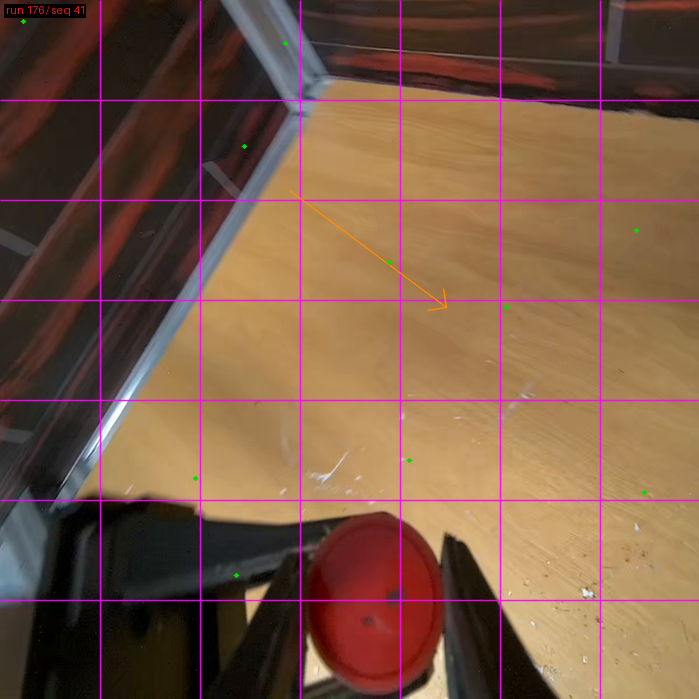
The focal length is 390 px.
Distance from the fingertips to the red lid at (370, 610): 1.1 centimeters.
